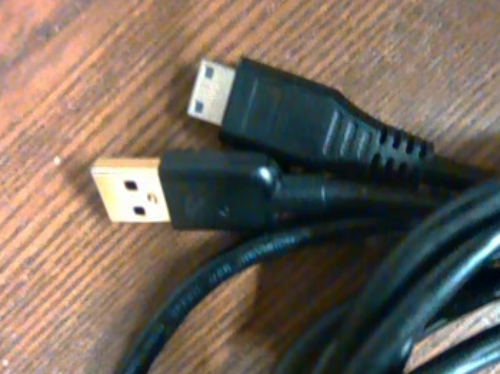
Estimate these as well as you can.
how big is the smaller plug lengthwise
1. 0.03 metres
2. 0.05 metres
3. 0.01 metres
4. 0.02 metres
2. 0.05 metres
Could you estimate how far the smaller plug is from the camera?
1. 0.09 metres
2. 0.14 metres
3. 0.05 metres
1. 0.09 metres
